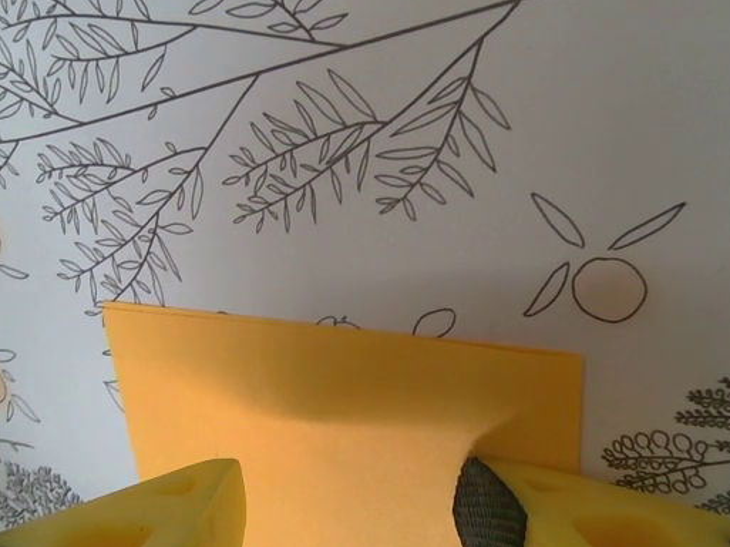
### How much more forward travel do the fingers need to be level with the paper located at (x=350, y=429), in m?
0.007

